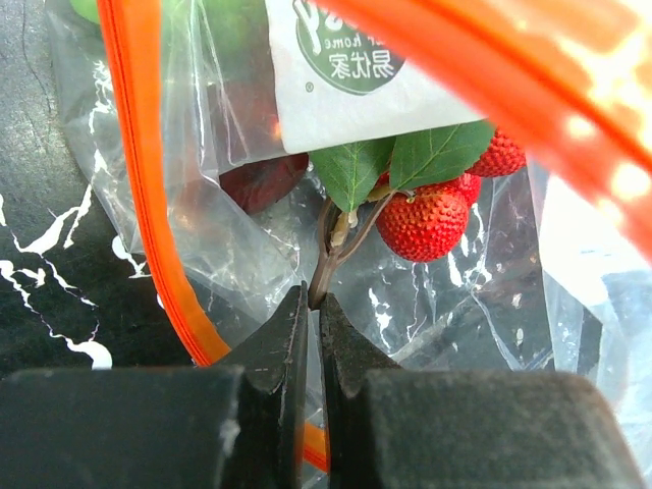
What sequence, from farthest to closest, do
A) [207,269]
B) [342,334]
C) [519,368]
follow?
1. [519,368]
2. [207,269]
3. [342,334]

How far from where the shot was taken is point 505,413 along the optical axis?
31 mm

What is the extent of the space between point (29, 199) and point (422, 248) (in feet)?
0.49

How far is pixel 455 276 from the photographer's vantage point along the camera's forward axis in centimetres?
25.5

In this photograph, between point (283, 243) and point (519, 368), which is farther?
point (519, 368)

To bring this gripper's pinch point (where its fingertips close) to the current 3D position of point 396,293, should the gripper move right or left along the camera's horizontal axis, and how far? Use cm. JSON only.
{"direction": "right", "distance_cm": 4.6}

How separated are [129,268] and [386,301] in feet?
0.44

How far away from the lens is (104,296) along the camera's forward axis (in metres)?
0.15

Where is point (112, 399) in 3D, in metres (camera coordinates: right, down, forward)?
(-0.017, 0.012, 0.032)

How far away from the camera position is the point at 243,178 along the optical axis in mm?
160

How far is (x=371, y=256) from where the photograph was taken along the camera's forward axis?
21.6cm

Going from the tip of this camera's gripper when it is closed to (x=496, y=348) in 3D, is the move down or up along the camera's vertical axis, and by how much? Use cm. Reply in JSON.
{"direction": "down", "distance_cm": 5.4}

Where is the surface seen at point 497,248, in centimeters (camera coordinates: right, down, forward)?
(12.4, 0.1, 27.7)

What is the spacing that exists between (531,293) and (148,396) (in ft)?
1.06

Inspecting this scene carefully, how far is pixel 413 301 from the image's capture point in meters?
0.24

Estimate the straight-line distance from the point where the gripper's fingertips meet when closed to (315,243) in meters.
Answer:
0.05

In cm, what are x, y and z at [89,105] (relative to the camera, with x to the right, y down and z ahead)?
(-8.2, -5.1, 14.1)

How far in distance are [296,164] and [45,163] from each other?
0.09 m

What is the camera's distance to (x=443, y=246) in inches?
6.79

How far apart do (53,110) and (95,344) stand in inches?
3.34

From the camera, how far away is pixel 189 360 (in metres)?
0.17

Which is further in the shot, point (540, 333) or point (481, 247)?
point (540, 333)

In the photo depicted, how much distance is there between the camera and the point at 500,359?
29.0cm

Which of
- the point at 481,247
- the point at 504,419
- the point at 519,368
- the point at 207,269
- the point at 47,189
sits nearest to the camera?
the point at 504,419

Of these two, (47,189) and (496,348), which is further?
(496,348)

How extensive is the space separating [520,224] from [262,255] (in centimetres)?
20.4

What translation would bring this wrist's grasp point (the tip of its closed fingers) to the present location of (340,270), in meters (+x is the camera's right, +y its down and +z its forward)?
(0.013, -0.007, 0.057)
